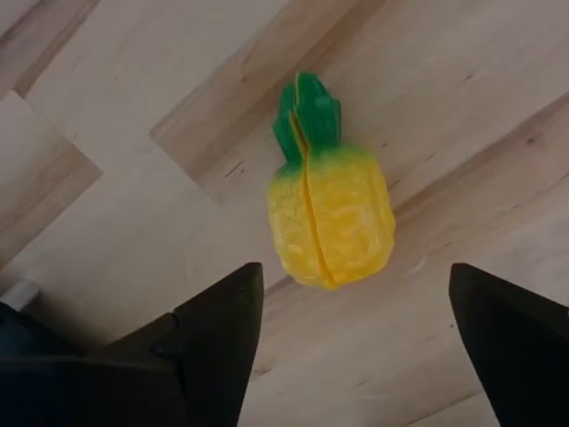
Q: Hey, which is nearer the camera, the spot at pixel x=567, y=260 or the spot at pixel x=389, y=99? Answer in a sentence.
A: Of the spot at pixel x=567, y=260 and the spot at pixel x=389, y=99, the camera is closer to the spot at pixel x=389, y=99.
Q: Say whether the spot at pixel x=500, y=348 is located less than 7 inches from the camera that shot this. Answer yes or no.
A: Yes
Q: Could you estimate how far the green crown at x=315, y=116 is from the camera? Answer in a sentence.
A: The green crown at x=315, y=116 is at a depth of 5.3 inches.
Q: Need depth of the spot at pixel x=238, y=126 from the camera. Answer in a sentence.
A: The photo places the spot at pixel x=238, y=126 at a depth of 6.4 inches.
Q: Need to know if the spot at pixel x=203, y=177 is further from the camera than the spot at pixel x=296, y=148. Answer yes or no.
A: Yes
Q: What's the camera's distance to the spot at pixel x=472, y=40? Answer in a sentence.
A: Along the camera's viewing axis, the spot at pixel x=472, y=40 is 5.6 inches out.
